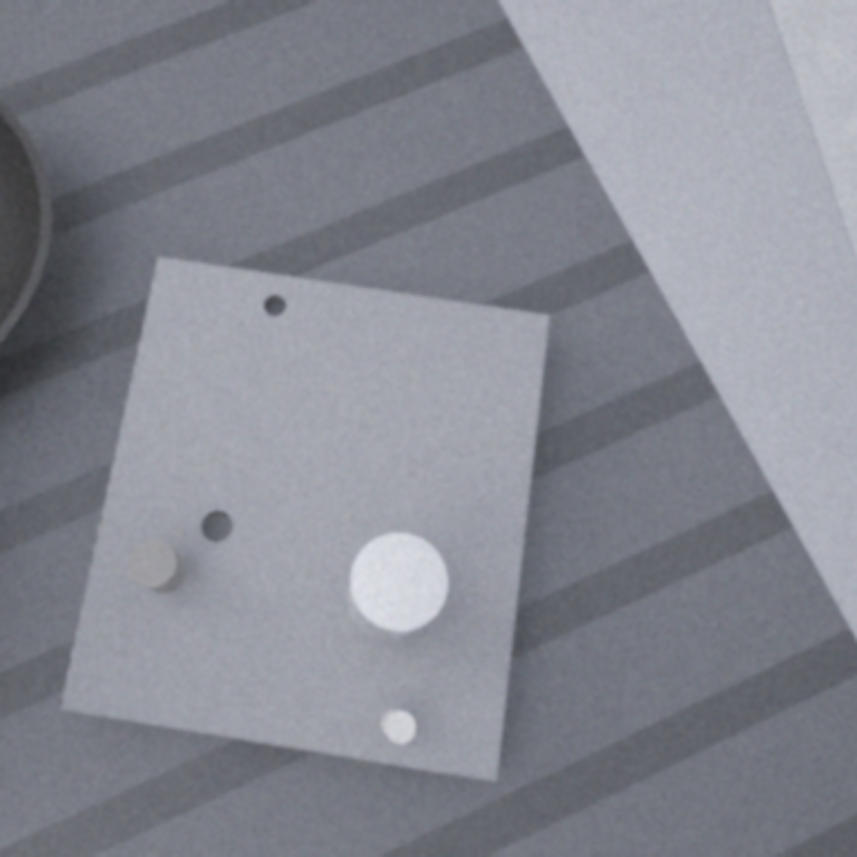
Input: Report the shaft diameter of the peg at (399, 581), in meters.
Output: Approx. 0.020 m
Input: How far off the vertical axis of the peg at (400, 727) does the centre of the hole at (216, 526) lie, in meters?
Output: Approx. 0.071 m
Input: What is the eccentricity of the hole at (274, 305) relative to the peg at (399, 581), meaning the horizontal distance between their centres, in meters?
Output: Approx. 0.090 m
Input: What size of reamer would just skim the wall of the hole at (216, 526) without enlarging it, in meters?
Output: Approx. 0.009 m
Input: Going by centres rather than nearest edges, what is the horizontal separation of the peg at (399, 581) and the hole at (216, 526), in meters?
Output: Approx. 0.050 m
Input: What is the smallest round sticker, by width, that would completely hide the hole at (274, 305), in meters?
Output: Approx. 0.007 m
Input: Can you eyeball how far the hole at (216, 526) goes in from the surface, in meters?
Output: Approx. 0.008 m
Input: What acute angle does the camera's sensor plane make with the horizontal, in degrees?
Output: Approx. 15 deg
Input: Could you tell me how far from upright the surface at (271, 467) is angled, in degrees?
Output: Approx. 90 deg
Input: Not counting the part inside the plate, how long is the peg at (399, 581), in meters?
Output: Approx. 0.061 m
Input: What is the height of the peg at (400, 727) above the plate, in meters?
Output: Approx. 0.021 m
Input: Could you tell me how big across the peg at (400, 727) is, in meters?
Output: Approx. 0.007 m
